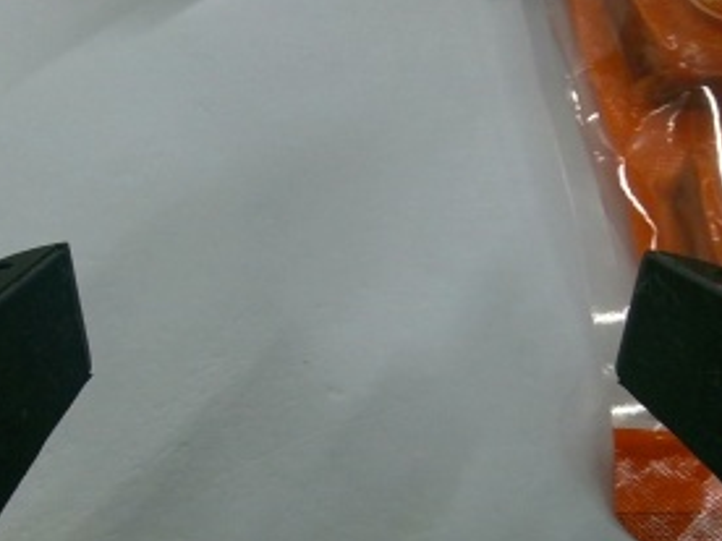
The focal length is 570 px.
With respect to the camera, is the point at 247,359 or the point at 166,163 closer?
the point at 247,359

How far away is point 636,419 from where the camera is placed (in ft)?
0.417

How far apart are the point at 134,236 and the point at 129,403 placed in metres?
0.047

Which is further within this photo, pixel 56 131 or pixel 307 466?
pixel 56 131

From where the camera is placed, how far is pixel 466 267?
14.7cm

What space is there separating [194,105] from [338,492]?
12.2 cm

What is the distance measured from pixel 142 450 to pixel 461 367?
7.5 cm

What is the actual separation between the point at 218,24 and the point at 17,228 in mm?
96

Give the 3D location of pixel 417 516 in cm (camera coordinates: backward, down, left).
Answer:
(-11.7, 5.1, -1.1)

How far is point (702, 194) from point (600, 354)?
0.142 feet

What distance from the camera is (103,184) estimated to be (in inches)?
6.25

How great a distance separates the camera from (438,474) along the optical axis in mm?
122

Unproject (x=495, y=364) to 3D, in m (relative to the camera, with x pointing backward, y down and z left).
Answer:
(-0.134, 0.022, -0.031)

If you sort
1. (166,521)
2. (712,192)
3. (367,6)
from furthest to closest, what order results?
(367,6)
(712,192)
(166,521)

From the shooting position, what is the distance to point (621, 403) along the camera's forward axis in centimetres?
13.0

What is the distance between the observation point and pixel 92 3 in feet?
0.657

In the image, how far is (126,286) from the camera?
0.469 feet

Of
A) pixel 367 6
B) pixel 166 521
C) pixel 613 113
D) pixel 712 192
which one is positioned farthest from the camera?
pixel 367 6

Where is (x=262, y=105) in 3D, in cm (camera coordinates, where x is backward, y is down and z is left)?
(-17.4, -5.1, 3.1)

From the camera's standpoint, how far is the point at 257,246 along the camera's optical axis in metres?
0.149

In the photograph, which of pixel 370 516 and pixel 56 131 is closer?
pixel 370 516

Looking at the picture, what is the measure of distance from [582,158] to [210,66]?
118 mm

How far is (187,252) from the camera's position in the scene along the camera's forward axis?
0.486ft
